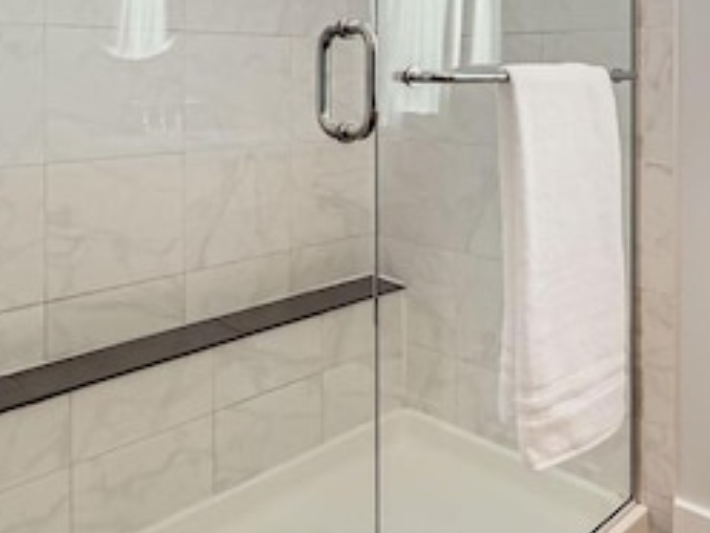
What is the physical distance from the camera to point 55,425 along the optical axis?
1.69 m

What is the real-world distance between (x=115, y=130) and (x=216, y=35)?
0.97 feet

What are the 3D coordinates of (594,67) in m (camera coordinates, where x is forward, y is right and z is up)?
(1.42, 0.47, 0.39)

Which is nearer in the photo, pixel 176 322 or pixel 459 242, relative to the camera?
pixel 459 242

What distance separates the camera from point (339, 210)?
6.07 ft

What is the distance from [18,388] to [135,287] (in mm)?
280

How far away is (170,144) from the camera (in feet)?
5.98

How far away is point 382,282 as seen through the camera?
1685mm

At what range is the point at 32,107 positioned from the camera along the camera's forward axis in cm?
166

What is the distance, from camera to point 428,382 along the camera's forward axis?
167 cm

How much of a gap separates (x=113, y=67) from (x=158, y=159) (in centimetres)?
22

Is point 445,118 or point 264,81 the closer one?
point 445,118

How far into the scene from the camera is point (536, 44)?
4.71 feet

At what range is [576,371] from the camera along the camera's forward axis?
1.40 meters

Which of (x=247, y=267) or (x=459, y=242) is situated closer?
(x=459, y=242)

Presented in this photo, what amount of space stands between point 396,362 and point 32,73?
3.05 ft

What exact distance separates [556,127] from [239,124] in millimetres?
835

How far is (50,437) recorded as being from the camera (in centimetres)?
169

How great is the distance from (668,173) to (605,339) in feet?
1.25

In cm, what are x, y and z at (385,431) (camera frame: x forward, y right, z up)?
(165, 8, -32)

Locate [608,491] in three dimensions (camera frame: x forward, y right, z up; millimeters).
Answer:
(1686, 556, -479)
